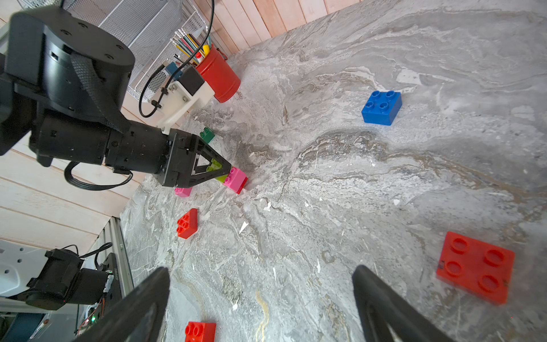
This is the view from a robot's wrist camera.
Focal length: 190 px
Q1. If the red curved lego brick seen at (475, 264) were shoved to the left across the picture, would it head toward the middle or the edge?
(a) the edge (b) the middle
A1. (b)

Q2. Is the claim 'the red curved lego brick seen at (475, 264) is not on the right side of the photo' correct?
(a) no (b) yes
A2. (a)

